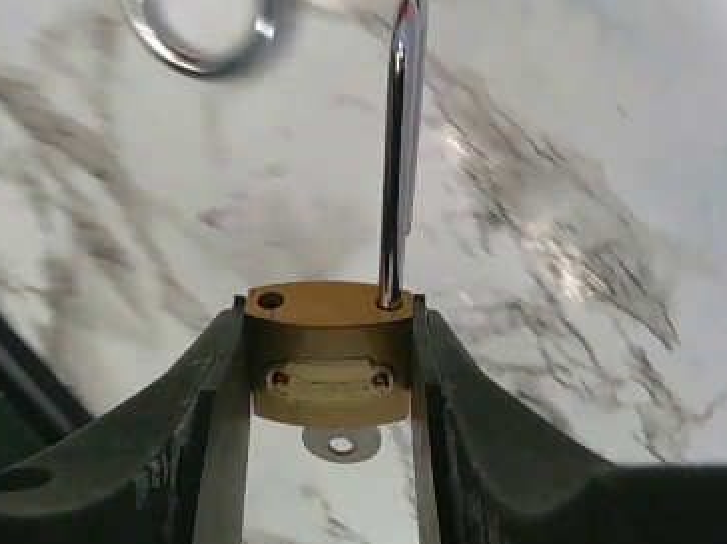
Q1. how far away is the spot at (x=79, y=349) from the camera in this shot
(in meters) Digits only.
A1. 0.313

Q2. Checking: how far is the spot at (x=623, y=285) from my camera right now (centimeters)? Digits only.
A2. 23.7

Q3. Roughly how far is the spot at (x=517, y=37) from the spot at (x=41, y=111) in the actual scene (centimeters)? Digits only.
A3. 16.6

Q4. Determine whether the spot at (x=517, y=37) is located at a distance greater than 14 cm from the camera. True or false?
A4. True

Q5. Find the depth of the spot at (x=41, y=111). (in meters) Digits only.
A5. 0.272

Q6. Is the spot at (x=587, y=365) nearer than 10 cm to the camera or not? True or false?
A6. False

